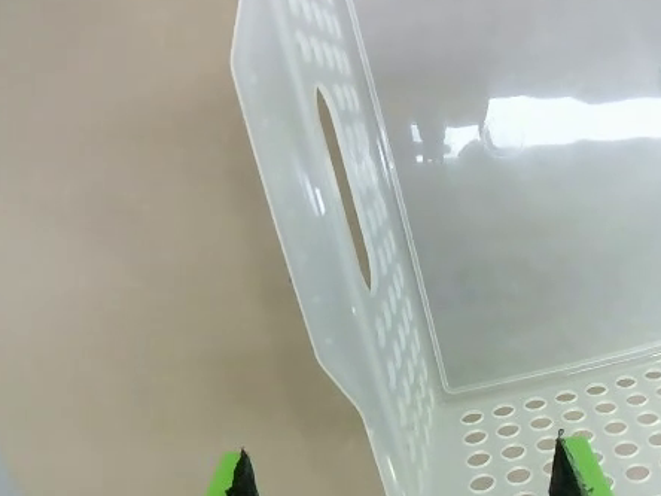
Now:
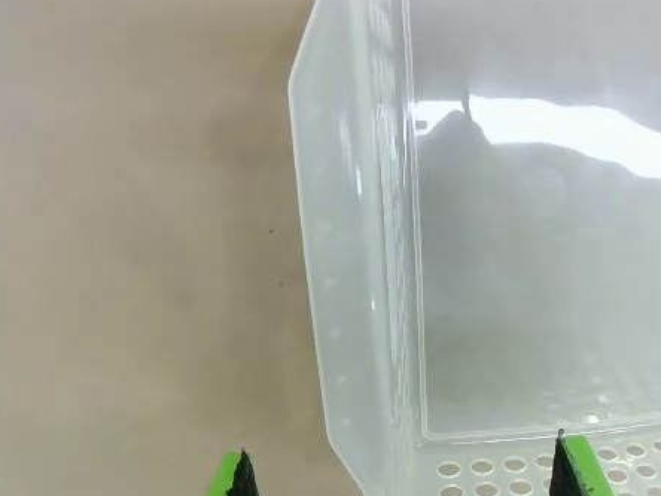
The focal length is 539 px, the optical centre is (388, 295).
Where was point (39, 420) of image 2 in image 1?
[134, 494]
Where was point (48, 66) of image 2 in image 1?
[71, 194]
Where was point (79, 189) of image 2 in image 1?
[124, 290]
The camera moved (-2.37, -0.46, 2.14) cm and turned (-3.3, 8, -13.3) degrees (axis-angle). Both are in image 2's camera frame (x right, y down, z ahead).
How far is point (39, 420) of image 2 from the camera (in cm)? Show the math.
In image 1: (134, 494)
Lens distortion: too large to triangulate
Depth ≈ 20.4 cm
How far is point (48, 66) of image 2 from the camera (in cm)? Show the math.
In image 1: (71, 194)
Lens distortion: too large to triangulate
Depth ≈ 15.0 cm
